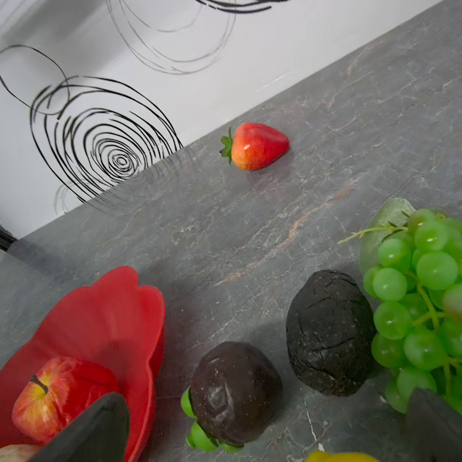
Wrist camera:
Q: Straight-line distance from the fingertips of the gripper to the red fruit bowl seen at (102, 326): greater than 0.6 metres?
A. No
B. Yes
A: A
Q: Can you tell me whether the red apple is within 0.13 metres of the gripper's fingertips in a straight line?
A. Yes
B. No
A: B
